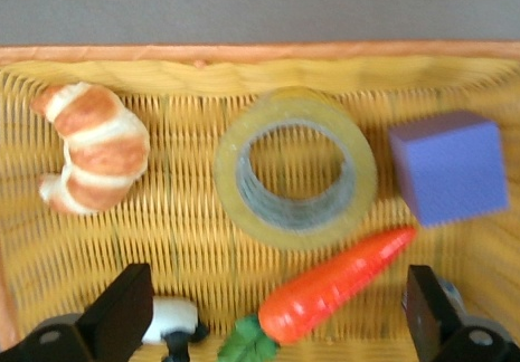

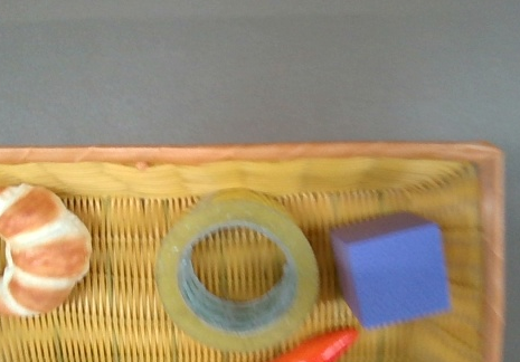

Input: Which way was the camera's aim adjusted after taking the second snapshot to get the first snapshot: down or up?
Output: Down
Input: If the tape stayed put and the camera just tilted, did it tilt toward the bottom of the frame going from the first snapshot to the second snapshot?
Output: No
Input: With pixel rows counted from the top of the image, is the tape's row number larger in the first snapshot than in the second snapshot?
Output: No
